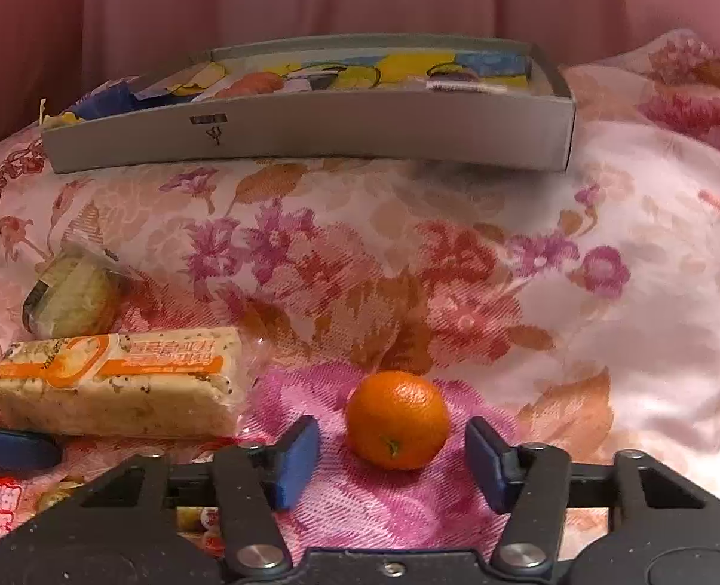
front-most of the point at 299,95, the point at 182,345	The point at 182,345
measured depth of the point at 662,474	7.0 cm
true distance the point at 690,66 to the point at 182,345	42.1 cm
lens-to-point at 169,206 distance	21.8 cm
